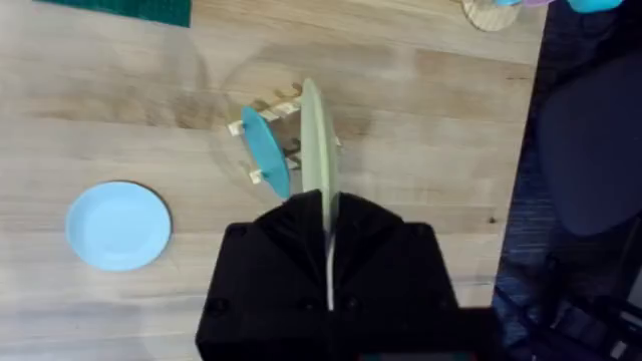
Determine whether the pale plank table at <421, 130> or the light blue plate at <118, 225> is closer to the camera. the light blue plate
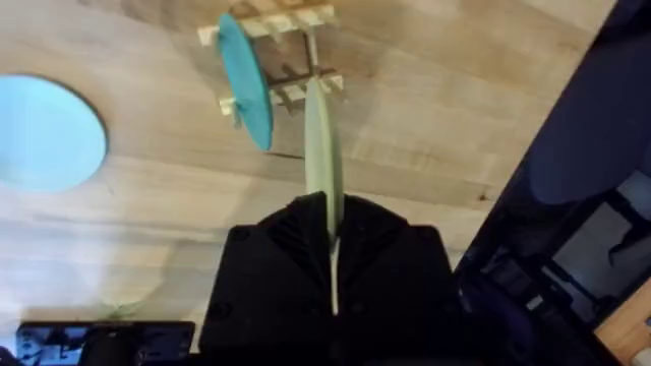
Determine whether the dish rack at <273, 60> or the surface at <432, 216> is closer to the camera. the dish rack at <273, 60>
